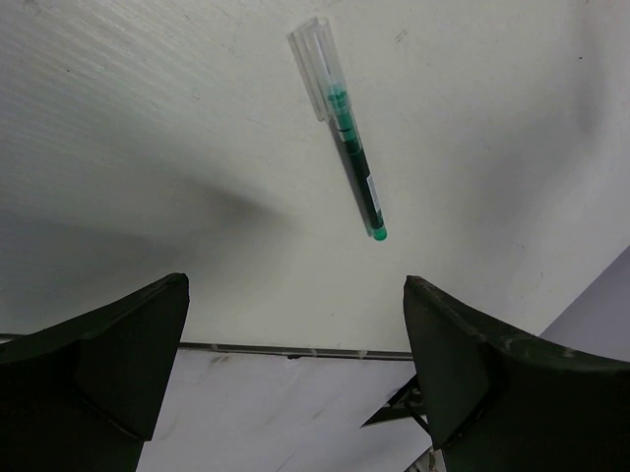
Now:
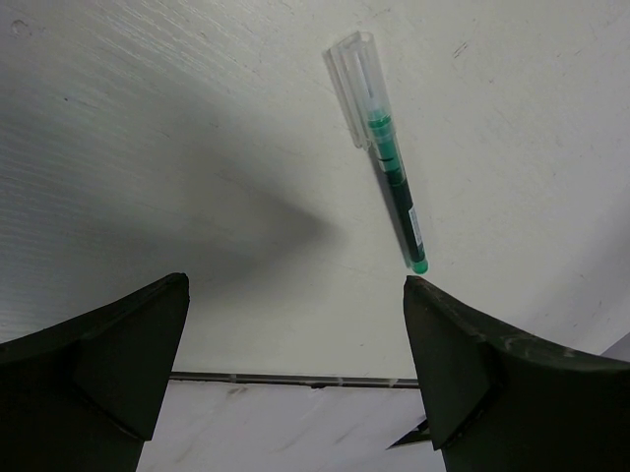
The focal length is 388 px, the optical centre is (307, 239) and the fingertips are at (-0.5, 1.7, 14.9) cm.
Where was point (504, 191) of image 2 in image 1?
[448, 164]
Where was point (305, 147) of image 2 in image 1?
[275, 119]
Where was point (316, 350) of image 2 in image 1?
[290, 319]
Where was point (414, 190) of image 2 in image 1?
[370, 160]
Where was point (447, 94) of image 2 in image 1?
[393, 74]
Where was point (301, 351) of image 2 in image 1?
[277, 320]
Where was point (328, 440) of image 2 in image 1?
[306, 414]
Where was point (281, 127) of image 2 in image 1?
[253, 101]
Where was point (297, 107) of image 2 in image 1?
[267, 83]
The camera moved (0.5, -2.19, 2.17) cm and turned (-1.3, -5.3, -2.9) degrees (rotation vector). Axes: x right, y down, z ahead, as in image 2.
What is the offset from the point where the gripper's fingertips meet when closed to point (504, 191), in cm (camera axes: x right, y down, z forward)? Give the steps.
In image 1: (448, 164)
Lens distortion: small
Without the rotation = (448, 164) rotated by (1.3, 5.3, 2.9) degrees = (495, 160)
Shift in y = 160 - 191 = -31 px
Pixels from centre = 160 - 239 = -79 px
Depth = (focal length × move down - pixels from centre × move ahead) / shift = (388 × (-2.19) - (-79) × 2.17) / (-31) = (-849.72 - (-171.43)) / (-31) = -678.29 / (-31) = 21.9 cm
Right of the camera = (x - centre x) × depth / focal length = (504 - 307) × 21.9 / 388 = 11.1 cm
Down from the camera = (y - centre y) × depth / focal length = (191 - 239) × 21.9 / 388 = -2.7 cm
Offset = (right, down, depth) - fingertips = (11.1, -2.7, 21.9) - (-0.5, 1.7, 14.9) = (11.6, -4.4, 7.0) cm
Between the fingers? no
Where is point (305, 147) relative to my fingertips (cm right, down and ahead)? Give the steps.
In image 1: (275, 119)
Lens distortion: small
Without the rotation = (275, 119) rotated by (1.3, 5.3, 2.9) degrees = (317, 109)
Shift in y = 109 - 147 = -38 px
Pixels from centre = 109 - 239 = -130 px
Depth = (focal length × move down - pixels from centre × move ahead) / shift = (388 × (-2.19) - (-130) × 2.17) / (-38) = (-849.72 - (-282.1)) / (-38) = -567.62 / (-38) = 14.9 cm
Right of the camera = (x - centre x) × depth / focal length = (305 - 307) × 14.9 / 388 = -0.1 cm
Down from the camera = (y - centre y) × depth / focal length = (147 - 239) × 14.9 / 388 = -3.5 cm
Offset = (right, down, depth) - fingertips = (-0.1, -3.5, 14.9) - (-0.5, 1.7, 14.9) = (0.4, -5.2, 0.0) cm
Between the fingers? no
